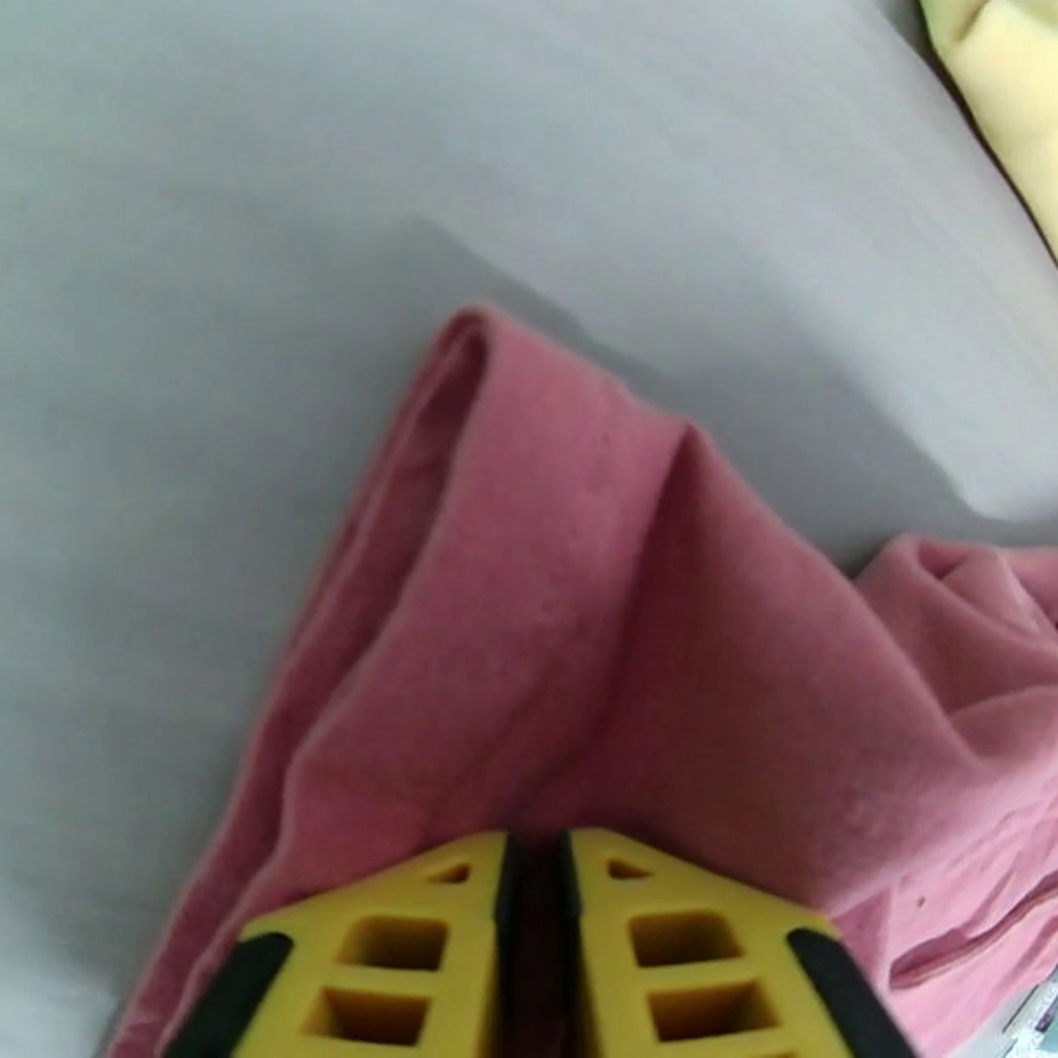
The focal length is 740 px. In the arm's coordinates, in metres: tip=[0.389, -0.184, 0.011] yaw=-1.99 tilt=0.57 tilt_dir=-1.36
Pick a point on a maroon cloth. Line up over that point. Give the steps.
Maroon cloth: pixel (564, 624)
Where the gripper would land: (510, 853)
Offset right in the image ≈ 0.001 m
Offset up in the image ≈ 0.037 m
Image right, in the arm's axes = (cos(yaw), sin(yaw)) = (cos(-1.99), sin(-1.99)) = (-0.407, -0.913)
Image up, in the arm's axes = (-sin(yaw), cos(yaw)) = (0.913, -0.407)
Move = offset right * image right + offset up * image up = 0.001 * (-0.407, -0.913) + 0.037 * (0.913, -0.407) = (0.033, -0.016) m
New position = tip + move = (0.389, -0.184) + (0.033, -0.016) = (0.422, -0.200) m
Distance to move = sqrt(0.033^2 + (-0.016)^2) = 0.037 m
Lined up before moving (within 0.02 m)? 0.037 >= 0.02, so no
